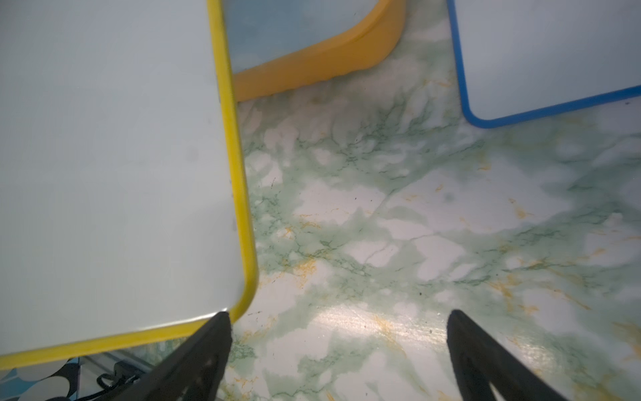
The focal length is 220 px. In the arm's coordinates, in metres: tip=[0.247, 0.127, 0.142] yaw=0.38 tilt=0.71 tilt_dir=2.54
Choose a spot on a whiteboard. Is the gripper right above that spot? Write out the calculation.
Whiteboard: at (548, 57)
Going straight down, the gripper lands at: (392, 268)
Offset right in the image ≈ 0.124 m
Offset up in the image ≈ 0.159 m
Image right, in the arm's axes = (cos(yaw), sin(yaw)) = (cos(0.38), sin(0.38)) = (0.929, 0.371)
Image up, in the arm's axes = (-sin(yaw), cos(yaw)) = (-0.371, 0.929)
Move = offset right · image right + offset up · image up = 0.124 · (0.929, 0.371) + 0.159 · (-0.371, 0.929) = (0.056, 0.194) m
Goal = tip + move = (0.247, 0.127) + (0.056, 0.194) = (0.303, 0.321) m
Length of the move = √(0.056² + 0.194²) = 0.202 m
Lined up (within 0.02 m)? 0.202 ≥ 0.02, so no
